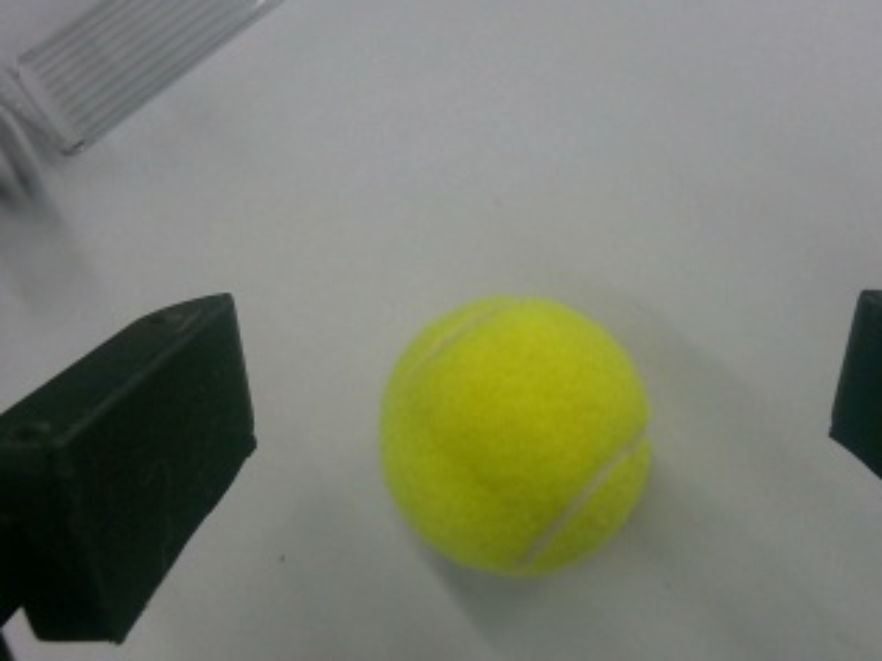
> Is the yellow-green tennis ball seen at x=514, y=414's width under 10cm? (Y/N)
Y
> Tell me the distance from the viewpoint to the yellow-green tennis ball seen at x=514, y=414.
around 12.2cm
